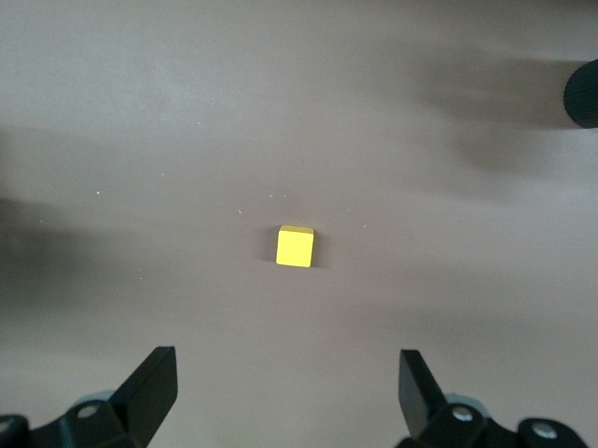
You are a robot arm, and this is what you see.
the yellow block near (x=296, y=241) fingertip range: 36.2 centimeters
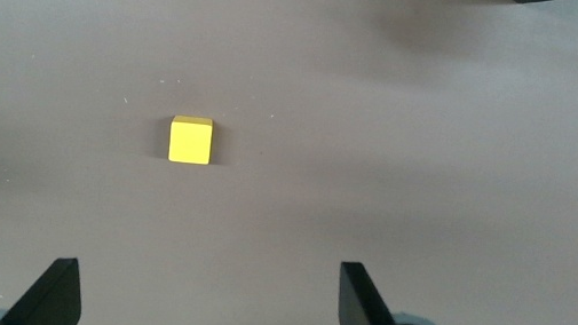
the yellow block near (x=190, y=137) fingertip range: 36.5 centimeters
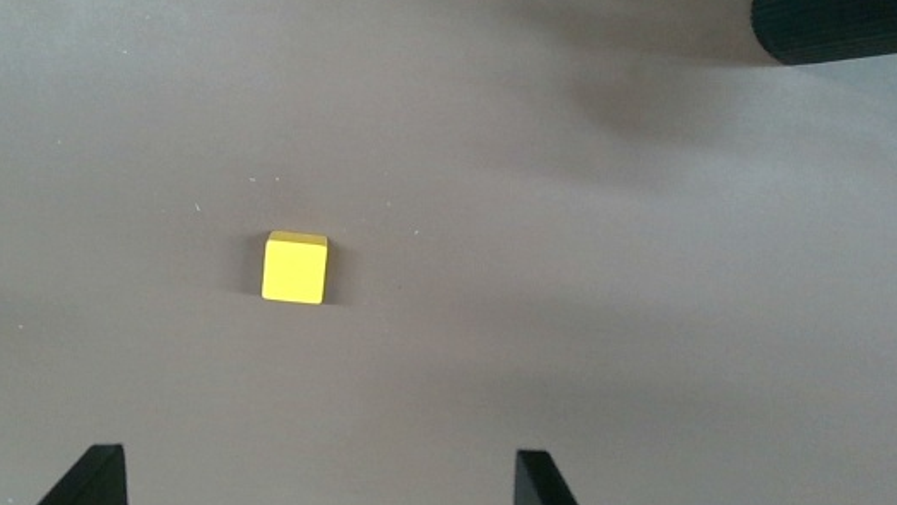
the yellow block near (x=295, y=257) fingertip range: 36.5 centimeters
